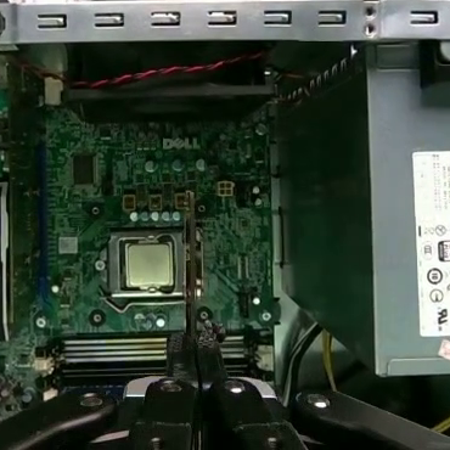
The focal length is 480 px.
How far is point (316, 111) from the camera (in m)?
0.268
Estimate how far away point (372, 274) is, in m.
0.203
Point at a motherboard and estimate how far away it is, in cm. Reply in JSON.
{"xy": [57, 231], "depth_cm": 34.1}
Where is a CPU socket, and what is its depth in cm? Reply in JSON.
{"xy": [146, 258], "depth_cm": 33.6}
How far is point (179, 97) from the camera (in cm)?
20.7
